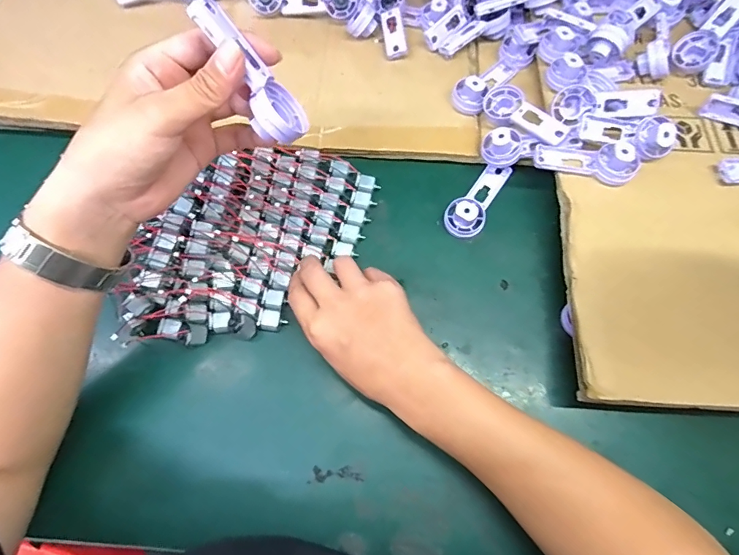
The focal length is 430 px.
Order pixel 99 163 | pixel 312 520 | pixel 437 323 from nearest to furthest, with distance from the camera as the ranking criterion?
1. pixel 99 163
2. pixel 312 520
3. pixel 437 323

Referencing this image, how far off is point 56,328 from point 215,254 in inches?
5.82

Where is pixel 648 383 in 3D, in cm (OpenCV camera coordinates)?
(22.6, 8.6, 35.2)

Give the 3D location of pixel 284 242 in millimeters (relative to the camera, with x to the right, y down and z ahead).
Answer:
(-84, -34, 426)

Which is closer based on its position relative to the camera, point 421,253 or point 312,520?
point 312,520

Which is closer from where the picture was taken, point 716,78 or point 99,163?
point 99,163

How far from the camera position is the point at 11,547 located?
1.037 ft

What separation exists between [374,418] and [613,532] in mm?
192

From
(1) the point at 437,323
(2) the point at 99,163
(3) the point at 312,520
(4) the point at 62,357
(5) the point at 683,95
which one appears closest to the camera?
(2) the point at 99,163

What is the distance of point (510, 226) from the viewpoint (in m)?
0.440

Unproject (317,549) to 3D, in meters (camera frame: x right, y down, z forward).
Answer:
(-0.043, 0.224, 0.357)

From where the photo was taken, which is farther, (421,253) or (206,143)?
(421,253)

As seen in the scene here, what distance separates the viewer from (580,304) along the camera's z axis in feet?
1.246

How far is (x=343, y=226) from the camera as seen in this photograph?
1.423 ft

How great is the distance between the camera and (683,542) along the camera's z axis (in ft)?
0.906

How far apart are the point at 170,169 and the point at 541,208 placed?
34.2 cm

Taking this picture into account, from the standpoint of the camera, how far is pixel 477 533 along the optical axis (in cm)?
35.0

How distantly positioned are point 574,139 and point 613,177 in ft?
0.173

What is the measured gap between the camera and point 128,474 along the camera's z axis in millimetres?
375

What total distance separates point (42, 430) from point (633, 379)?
45.9 centimetres

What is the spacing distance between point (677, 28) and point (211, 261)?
0.585 m

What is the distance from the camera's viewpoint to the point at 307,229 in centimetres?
43.2

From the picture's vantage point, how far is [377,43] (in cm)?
52.3
